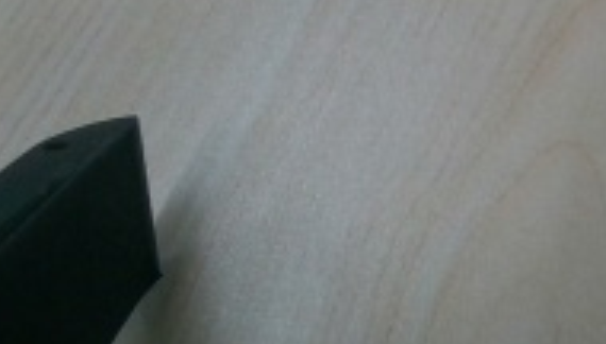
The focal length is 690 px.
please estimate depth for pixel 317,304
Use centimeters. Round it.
~10 centimeters

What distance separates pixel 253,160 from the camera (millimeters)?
~107 millimeters

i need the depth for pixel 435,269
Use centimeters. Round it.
~10 centimeters

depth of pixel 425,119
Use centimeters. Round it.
~11 centimeters

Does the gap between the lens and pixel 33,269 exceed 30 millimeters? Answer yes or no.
yes

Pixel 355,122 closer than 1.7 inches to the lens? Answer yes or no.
no

